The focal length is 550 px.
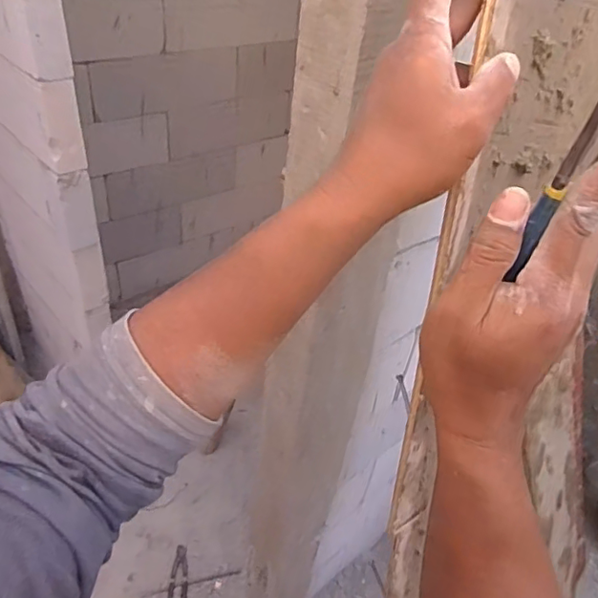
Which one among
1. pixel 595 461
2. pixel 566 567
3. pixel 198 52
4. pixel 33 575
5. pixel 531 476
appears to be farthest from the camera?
pixel 198 52

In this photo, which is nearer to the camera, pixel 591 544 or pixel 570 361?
pixel 570 361

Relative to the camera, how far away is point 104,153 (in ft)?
6.562

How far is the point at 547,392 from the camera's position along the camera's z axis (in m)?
1.218

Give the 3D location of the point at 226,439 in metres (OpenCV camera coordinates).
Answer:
(-0.254, 0.498, 1.903)

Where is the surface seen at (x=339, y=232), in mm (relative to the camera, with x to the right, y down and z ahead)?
(22, -36, 302)

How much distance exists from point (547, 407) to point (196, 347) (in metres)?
1.123

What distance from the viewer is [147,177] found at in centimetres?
217.8

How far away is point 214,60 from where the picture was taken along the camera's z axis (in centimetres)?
214.1

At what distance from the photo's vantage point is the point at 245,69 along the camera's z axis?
2232 millimetres

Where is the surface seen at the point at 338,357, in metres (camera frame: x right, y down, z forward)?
(0.059, 0.088, 0.809)

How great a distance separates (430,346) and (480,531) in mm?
115

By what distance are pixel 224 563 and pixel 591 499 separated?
116.3 cm

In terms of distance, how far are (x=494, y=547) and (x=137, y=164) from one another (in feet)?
6.716

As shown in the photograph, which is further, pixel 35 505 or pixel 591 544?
pixel 591 544

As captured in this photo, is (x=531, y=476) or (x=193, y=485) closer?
(x=531, y=476)

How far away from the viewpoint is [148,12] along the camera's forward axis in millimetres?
1895

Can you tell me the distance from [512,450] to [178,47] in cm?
206.6

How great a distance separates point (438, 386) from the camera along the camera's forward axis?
0.300 metres

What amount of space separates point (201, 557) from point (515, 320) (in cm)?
160.8

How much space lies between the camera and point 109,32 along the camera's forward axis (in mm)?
1840

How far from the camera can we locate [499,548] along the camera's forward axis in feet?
1.017

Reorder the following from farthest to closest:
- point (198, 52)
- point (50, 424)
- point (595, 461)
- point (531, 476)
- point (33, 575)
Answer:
point (198, 52), point (595, 461), point (531, 476), point (50, 424), point (33, 575)
